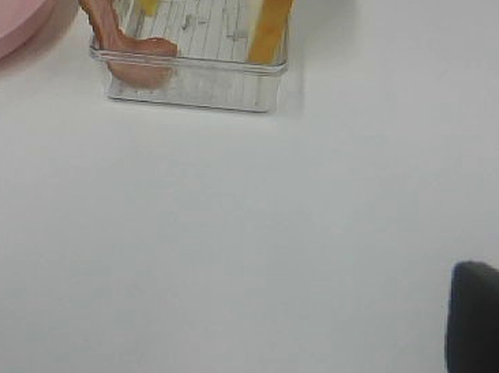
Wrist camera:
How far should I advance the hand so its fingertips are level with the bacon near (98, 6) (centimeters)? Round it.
36 cm.
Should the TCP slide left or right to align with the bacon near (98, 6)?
Left.
